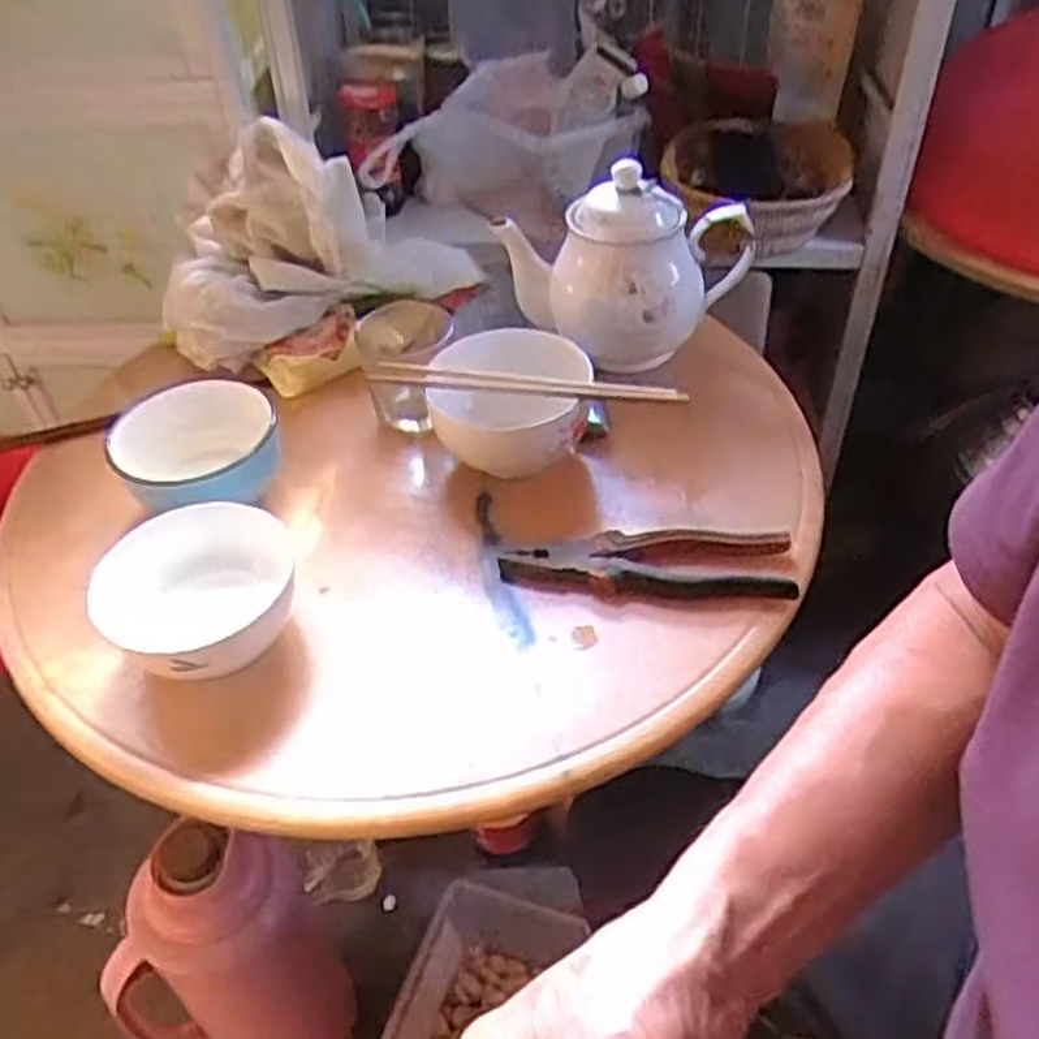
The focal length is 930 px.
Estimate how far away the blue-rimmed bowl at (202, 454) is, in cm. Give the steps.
Edge pixels: (103, 443), (280, 443)
Physical span across the line of sight ~ 13.1 cm
Apparent span = 280 - 103 = 177 px
Depth = focal length * physical span / apparent span = 930 * 13.1 / 177 = 68.8 cm
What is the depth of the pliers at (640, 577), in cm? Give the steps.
Edge pixels: (494, 551), (784, 551)
Physical span across the line of sight ~ 19.8 cm
Apparent span = 784 - 494 = 290 px
Depth = focal length * physical span / apparent span = 930 * 19.8 / 290 = 63.5 cm
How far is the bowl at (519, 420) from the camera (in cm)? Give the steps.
Edge pixels: (426, 403), (588, 404)
Physical span across the line of sight ~ 12.2 cm
Apparent span = sqrt((588 - 426)**2 + (404 - 403)**2) = 162 px
Depth = focal length * physical span / apparent span = 930 * 12.2 / 162 = 70.0 cm
